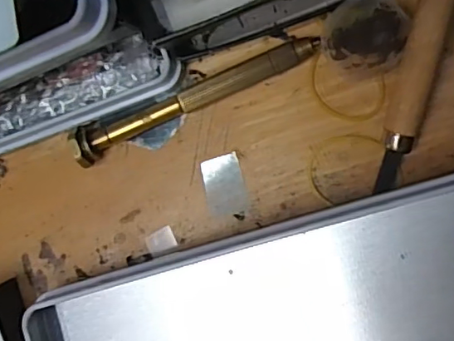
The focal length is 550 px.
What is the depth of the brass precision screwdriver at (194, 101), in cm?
19.5
